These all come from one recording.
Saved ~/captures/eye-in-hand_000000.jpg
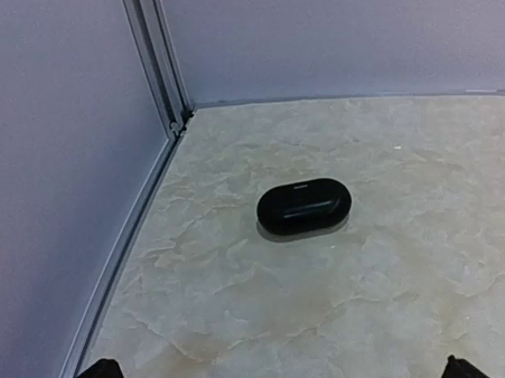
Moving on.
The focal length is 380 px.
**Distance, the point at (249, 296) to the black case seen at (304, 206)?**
Looks like 7.2 centimetres.

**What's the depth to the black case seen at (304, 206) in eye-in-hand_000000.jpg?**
Estimated at 25.9 centimetres.

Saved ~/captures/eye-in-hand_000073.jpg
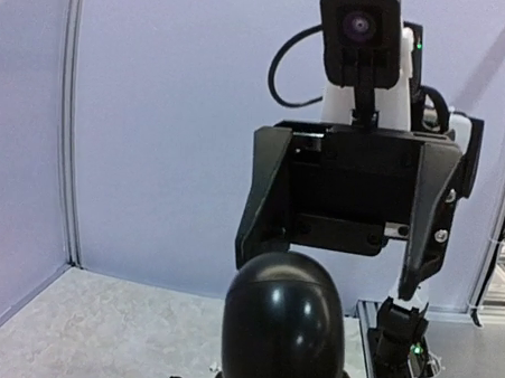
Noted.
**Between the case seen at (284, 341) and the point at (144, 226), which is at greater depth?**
The point at (144, 226) is further away.

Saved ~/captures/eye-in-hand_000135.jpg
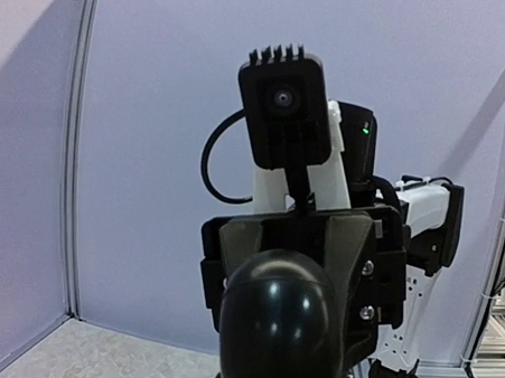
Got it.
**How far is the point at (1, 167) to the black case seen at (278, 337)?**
About 77.7 centimetres, straight-line.

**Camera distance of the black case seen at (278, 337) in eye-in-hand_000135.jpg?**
That's 6.3 centimetres.

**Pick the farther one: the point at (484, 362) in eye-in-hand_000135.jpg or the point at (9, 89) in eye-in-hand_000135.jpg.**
The point at (484, 362) in eye-in-hand_000135.jpg is further away.

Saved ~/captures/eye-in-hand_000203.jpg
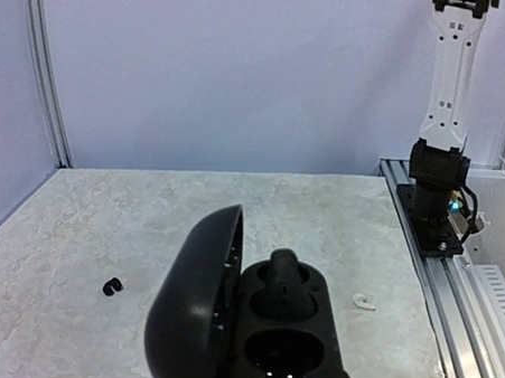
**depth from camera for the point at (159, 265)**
I'd estimate 51.1 centimetres.

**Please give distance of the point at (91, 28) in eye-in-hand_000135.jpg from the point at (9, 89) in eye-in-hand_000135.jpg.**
roughly 29.1 centimetres

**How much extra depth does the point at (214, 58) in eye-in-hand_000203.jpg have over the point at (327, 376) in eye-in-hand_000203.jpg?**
63.8 centimetres farther.

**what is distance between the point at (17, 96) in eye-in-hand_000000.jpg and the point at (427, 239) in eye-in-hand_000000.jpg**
It comes to 30.5 centimetres.

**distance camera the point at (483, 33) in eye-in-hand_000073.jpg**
About 64.1 centimetres.

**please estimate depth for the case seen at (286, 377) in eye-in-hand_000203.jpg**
Roughly 6.9 centimetres from the viewpoint.

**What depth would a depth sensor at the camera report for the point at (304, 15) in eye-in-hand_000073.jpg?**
70.3 centimetres, roughly.

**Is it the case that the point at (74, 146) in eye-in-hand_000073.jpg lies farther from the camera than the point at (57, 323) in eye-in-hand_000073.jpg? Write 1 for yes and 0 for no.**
1

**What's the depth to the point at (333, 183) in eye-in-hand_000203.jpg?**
Looks like 68.8 centimetres.

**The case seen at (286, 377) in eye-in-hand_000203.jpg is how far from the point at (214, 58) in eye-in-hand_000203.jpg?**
They're about 70.4 centimetres apart.

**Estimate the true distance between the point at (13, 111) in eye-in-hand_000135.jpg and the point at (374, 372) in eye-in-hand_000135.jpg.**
roughly 84.1 centimetres

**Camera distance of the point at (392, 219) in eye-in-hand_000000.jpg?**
The depth is 26.0 centimetres.

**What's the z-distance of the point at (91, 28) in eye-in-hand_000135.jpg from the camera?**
83.2 centimetres from the camera.

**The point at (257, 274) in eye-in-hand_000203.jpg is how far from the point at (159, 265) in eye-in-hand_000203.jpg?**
It's about 44.1 centimetres.

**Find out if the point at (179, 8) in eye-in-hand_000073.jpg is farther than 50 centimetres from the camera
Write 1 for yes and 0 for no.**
1

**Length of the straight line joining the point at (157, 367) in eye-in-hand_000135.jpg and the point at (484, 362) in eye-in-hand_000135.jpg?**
Best guess: 80.8 centimetres.

